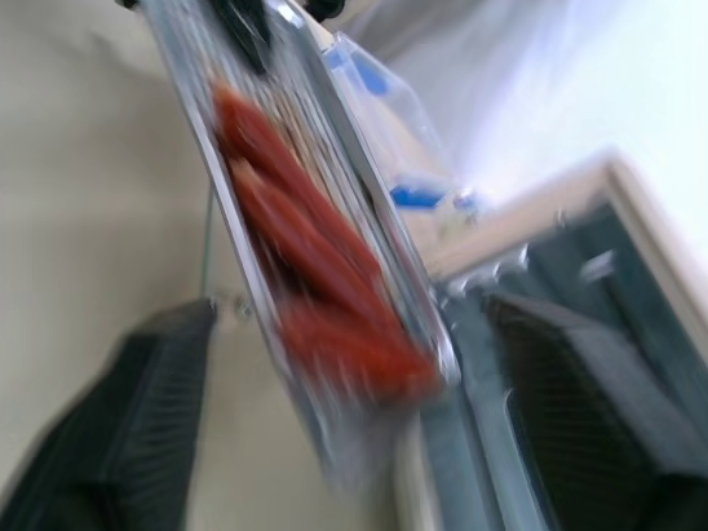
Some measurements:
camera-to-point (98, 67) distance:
28.4 centimeters
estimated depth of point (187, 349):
8.2 centimeters
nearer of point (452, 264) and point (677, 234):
point (677, 234)
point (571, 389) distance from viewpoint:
7.1 centimeters
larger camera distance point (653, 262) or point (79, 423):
point (653, 262)
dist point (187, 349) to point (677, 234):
23.7 centimeters
